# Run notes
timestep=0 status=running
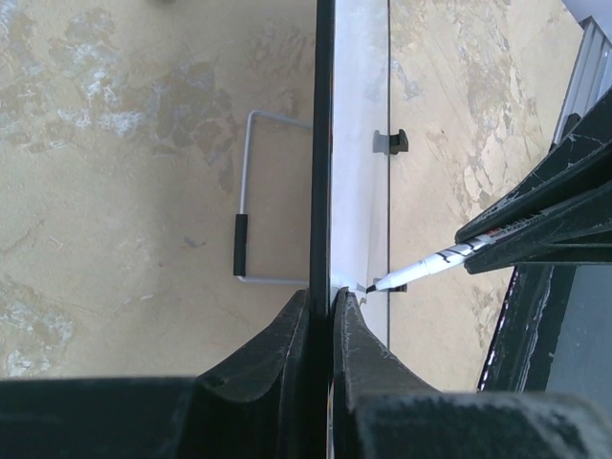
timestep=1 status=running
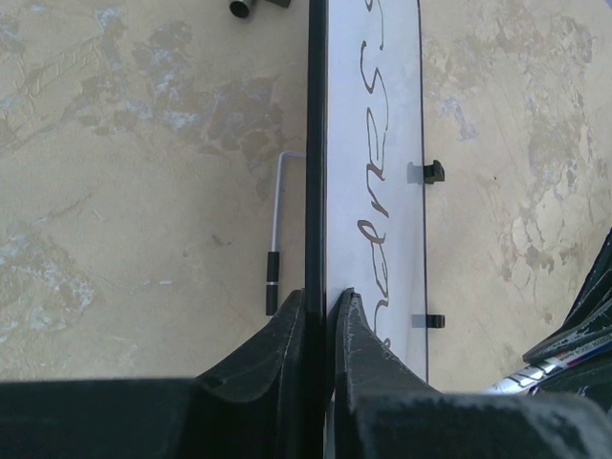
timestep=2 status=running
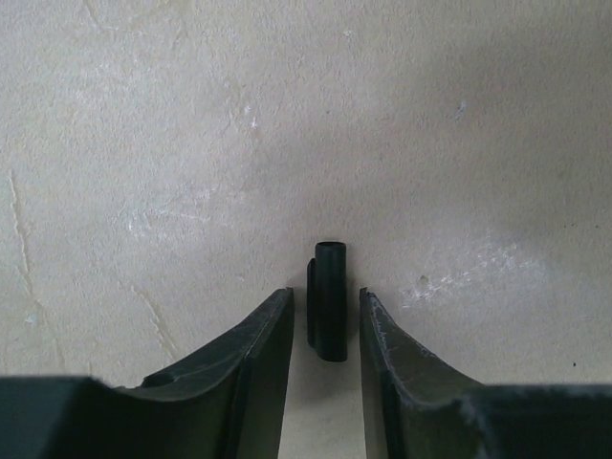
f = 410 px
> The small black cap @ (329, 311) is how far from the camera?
The camera is 14.7 centimeters from the small black cap @ (329, 311).
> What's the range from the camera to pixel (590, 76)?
The camera is 13.2 centimeters from pixel (590, 76).
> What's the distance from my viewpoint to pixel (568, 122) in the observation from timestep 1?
I'd estimate 50.9 centimeters.
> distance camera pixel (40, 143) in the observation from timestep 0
About 31.2 centimeters from the camera.
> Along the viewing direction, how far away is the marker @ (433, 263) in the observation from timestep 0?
The marker @ (433, 263) in the observation from timestep 0 sits about 20.7 centimeters away.
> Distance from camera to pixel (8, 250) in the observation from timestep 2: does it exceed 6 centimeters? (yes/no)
yes
